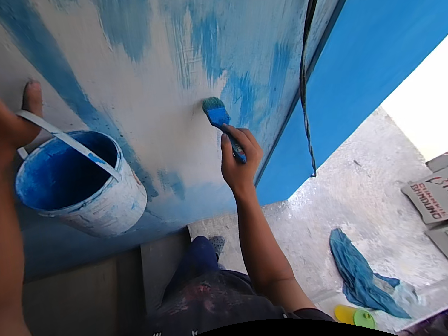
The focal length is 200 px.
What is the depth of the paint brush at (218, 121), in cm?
42.1
